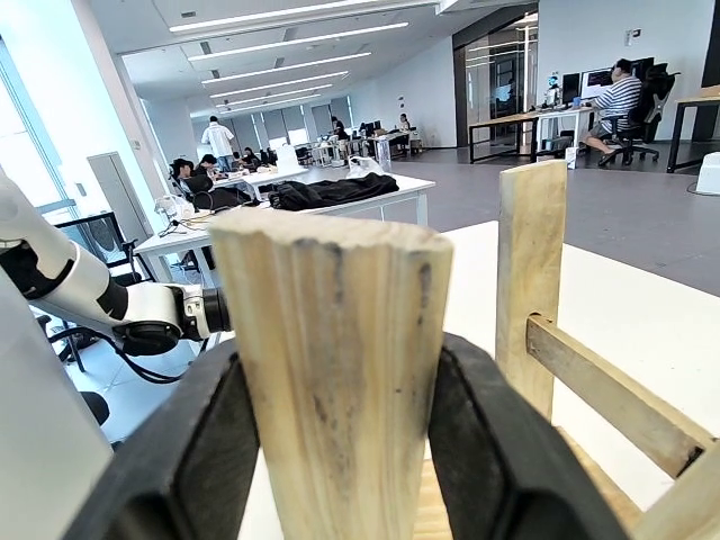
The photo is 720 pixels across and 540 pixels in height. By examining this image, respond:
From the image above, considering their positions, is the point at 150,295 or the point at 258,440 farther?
the point at 150,295

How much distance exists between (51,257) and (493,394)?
42.5 centimetres

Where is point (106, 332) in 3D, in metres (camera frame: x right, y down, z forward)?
(-0.288, 0.039, 0.398)

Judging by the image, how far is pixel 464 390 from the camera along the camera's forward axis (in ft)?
0.217

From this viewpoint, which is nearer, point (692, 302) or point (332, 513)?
point (332, 513)

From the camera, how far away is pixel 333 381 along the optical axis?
7.4cm

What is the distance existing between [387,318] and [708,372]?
1.444 feet

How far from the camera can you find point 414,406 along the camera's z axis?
77 mm

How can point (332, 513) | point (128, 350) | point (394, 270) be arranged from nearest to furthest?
point (394, 270), point (332, 513), point (128, 350)

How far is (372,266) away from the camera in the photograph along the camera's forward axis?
6.5 centimetres

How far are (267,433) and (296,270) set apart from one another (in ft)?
0.134

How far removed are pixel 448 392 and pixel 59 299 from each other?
0.420 metres

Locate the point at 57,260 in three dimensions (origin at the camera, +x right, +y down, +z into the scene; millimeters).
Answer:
(-295, -38, 339)

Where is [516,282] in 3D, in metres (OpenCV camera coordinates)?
(0.097, -0.009, 0.204)

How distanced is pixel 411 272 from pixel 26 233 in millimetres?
403

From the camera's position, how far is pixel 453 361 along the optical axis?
72mm

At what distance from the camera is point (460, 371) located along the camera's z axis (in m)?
0.069

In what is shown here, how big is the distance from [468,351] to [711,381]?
411 millimetres

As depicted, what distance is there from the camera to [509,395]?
0.211 feet

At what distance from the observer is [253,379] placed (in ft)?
0.247

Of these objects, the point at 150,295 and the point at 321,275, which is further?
the point at 150,295

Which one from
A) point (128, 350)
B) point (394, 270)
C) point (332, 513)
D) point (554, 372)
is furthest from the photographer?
point (128, 350)

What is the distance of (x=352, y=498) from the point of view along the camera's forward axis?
0.285 feet
